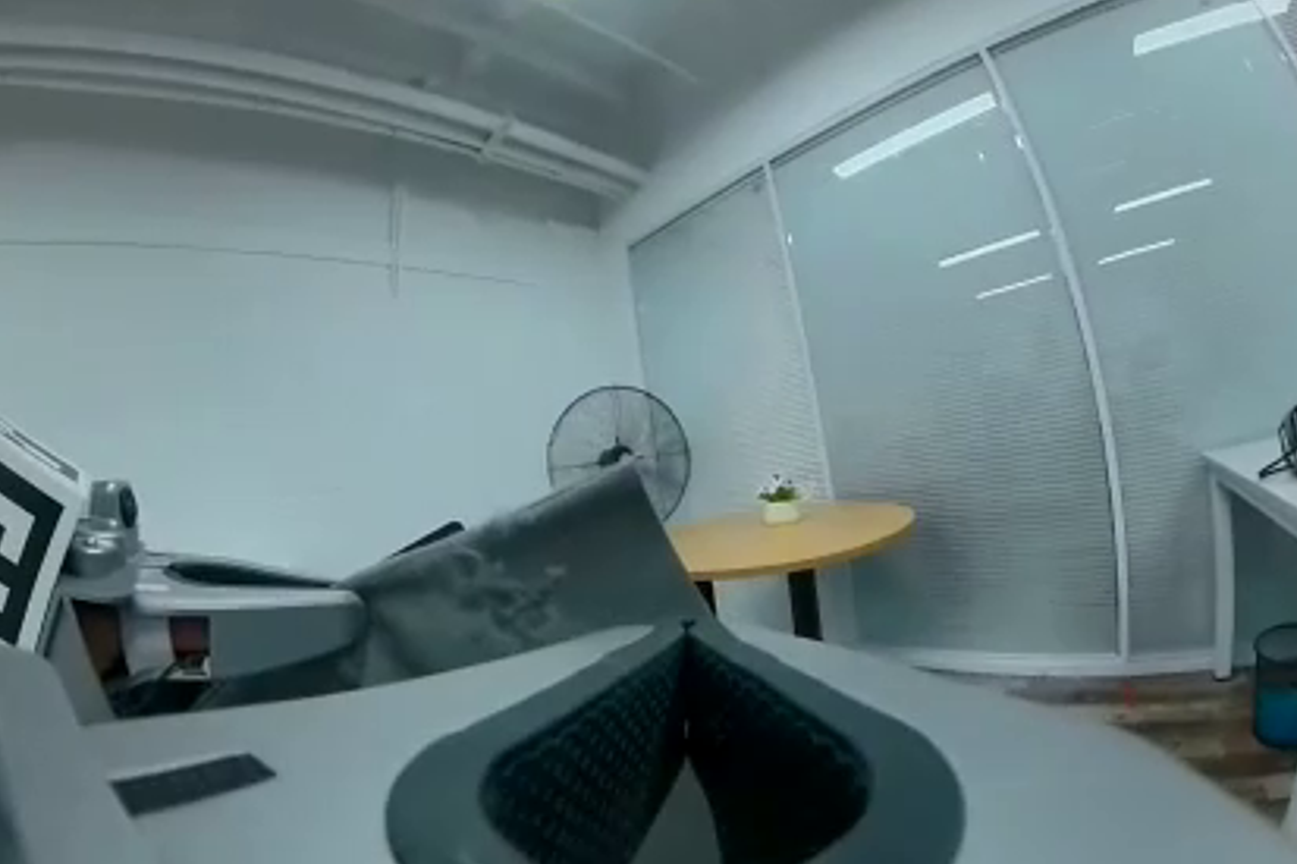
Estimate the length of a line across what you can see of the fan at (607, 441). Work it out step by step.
Actual span ≈ 73.0 cm
Edge pixels: (556, 428), (689, 463)
Span in the image = sqrt((689 - 556)^2 + (463 - 428)^2) = 138 px
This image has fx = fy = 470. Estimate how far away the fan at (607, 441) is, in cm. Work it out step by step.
Depth = focal length * actual span / span in the image = 470 * 73.0 / 138 = 248.6 cm
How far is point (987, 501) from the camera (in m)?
1.56
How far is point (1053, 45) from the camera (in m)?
1.31
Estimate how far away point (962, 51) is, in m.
1.54
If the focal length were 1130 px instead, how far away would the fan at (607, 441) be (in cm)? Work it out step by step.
Depth = focal length * actual span / span in the image = 1130 * 73.0 / 138 = 597.8 cm
